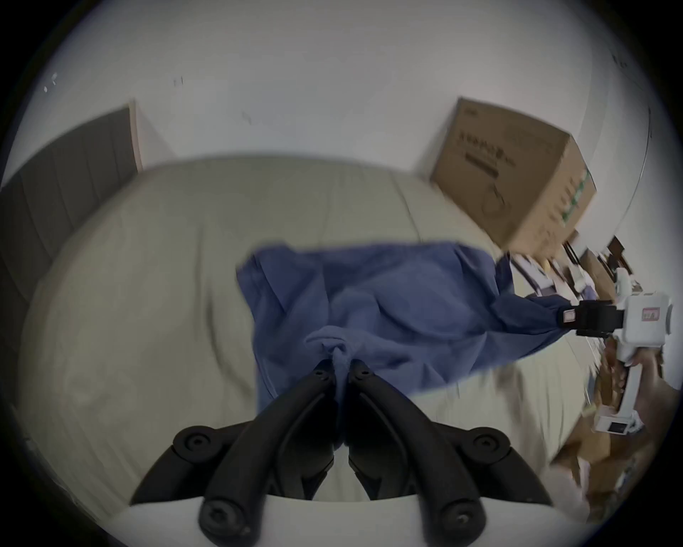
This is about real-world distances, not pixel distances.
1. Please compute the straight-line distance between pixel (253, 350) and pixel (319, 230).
239 mm.
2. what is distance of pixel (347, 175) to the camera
598 mm.
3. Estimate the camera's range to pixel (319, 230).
362 mm.
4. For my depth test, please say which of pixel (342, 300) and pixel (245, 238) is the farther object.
Pixel (245, 238).
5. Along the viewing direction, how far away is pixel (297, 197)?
432 mm.
